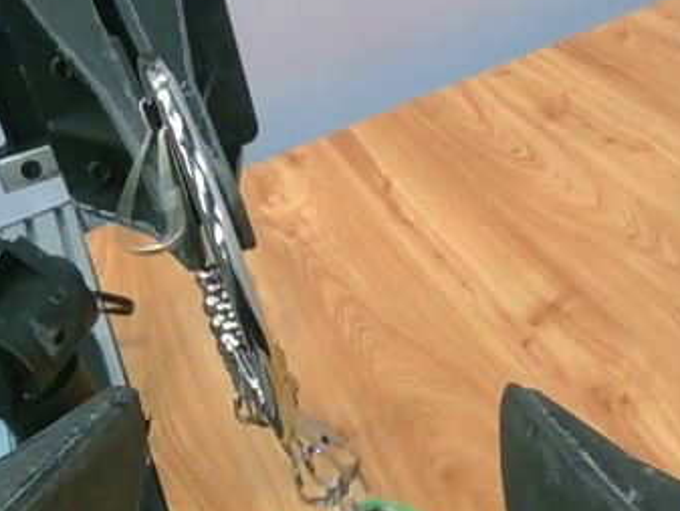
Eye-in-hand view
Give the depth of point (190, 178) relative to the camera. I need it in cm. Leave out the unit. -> 19.2
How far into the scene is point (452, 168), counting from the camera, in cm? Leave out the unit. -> 74.9
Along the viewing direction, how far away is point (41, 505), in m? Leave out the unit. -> 0.094
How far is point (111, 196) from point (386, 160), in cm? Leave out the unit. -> 56.1
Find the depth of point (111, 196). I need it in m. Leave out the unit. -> 0.235
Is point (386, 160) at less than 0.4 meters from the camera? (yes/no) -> no
